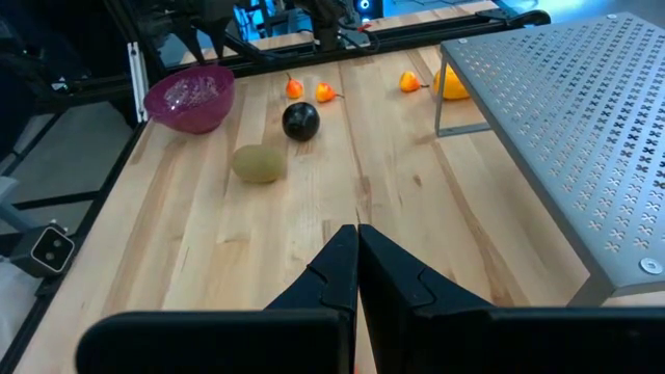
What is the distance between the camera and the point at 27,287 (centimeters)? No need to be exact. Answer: 39 centimeters.
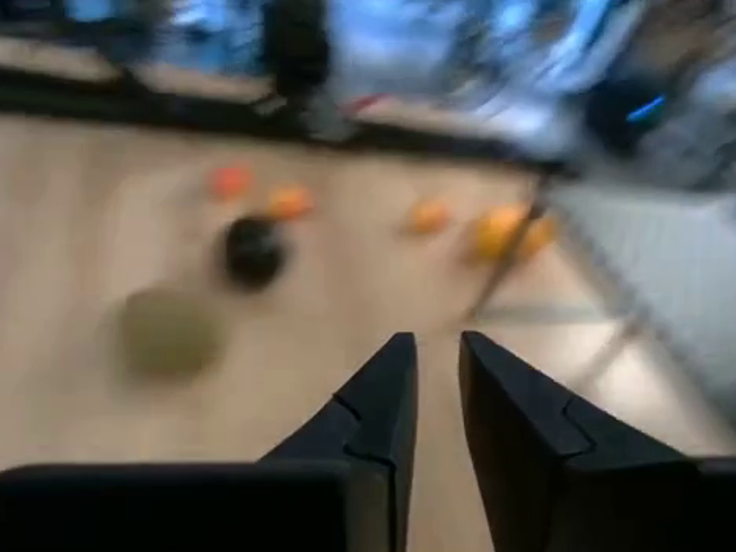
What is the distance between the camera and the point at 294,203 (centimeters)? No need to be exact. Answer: 50 centimeters.
